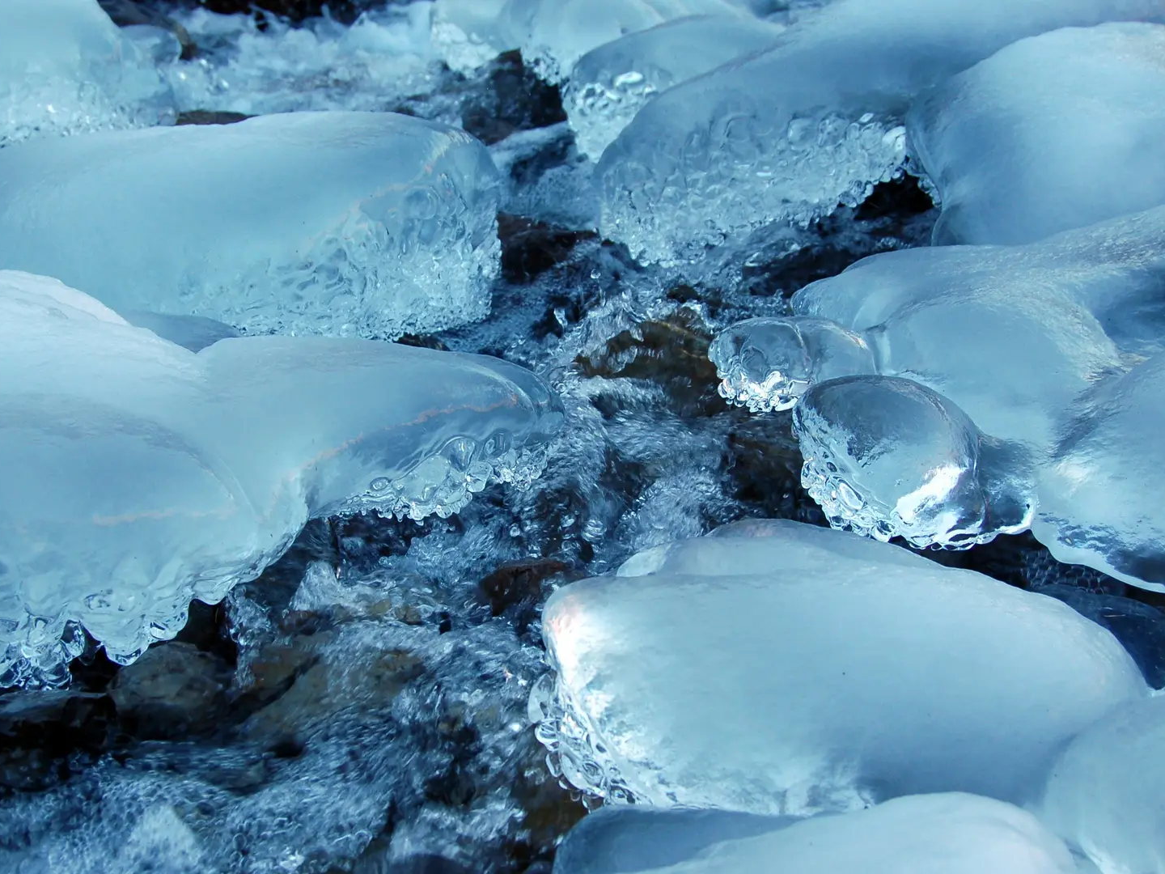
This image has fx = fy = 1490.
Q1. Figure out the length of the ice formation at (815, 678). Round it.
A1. 32cm.

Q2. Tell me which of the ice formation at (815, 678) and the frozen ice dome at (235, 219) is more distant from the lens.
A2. The frozen ice dome.

